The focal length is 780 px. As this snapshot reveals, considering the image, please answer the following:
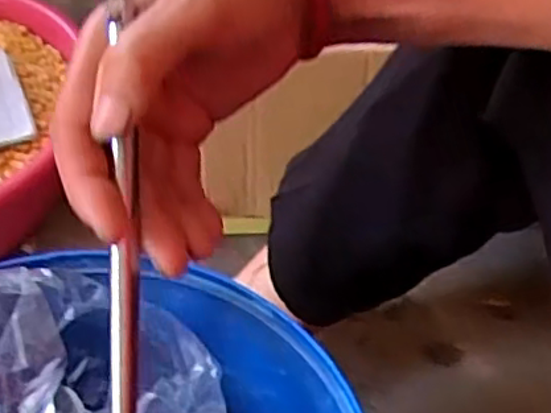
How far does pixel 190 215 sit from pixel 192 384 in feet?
0.343

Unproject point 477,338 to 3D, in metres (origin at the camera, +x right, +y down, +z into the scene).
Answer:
(0.171, 0.112, 0.677)

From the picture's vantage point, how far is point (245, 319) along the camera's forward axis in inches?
15.47

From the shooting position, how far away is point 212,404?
1.157 ft

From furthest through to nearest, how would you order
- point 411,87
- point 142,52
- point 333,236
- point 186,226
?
point 333,236
point 411,87
point 186,226
point 142,52

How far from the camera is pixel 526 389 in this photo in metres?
0.640

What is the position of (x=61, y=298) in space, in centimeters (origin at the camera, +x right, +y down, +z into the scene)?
(-9.4, 4.1, 33.7)

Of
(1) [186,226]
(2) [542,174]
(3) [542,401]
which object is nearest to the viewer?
(1) [186,226]

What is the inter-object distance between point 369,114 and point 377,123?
1.1cm

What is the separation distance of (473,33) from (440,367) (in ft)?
1.336

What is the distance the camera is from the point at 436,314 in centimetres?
69.5

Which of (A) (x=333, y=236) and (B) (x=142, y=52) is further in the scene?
(A) (x=333, y=236)

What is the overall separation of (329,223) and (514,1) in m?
0.209

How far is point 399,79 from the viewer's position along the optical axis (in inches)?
16.58

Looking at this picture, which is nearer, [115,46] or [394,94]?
[115,46]

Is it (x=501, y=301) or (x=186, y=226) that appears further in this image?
(x=501, y=301)

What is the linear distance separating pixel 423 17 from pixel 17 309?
0.196m

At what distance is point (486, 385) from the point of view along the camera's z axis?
64.7cm

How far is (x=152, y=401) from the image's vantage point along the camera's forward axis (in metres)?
0.324

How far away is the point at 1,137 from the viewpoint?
652 mm

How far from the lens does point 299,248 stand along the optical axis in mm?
503

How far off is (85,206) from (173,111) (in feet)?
0.227

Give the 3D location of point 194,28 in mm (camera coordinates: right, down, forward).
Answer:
(-27, -59, 257)
